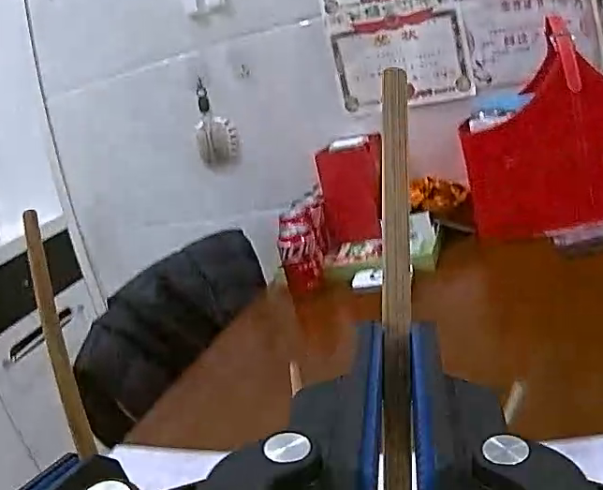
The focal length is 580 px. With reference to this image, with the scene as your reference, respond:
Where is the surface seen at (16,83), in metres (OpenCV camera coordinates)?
(-0.821, -0.425, 1.451)

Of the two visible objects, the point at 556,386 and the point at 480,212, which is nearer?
the point at 556,386

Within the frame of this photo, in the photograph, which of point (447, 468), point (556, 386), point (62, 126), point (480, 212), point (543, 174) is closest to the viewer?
point (447, 468)

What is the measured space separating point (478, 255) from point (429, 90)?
379mm

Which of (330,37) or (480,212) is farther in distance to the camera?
(330,37)

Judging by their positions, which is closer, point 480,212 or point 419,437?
point 419,437

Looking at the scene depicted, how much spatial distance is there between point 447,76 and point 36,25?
1100mm

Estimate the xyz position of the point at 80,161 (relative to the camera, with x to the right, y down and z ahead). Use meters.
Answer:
(-0.607, -0.212, 1.483)

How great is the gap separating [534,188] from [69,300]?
1220 millimetres

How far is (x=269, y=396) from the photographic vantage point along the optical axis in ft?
2.29

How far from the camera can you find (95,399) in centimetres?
80.8

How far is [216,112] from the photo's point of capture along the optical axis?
4.264 ft

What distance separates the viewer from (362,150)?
3.540 feet

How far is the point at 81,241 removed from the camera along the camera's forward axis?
157.0 centimetres

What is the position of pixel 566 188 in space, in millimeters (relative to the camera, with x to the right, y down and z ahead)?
(453, -93, 916)

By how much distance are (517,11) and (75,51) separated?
108.6 centimetres

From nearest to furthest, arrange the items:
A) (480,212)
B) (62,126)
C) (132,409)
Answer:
1. (132,409)
2. (480,212)
3. (62,126)

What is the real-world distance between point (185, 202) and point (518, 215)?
799 millimetres

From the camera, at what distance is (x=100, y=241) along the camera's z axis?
1.55m

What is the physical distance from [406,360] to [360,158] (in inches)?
38.93

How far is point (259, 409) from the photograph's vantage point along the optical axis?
0.67 m

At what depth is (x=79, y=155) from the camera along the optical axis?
1478 mm

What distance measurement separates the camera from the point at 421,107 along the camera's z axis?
114.4 centimetres
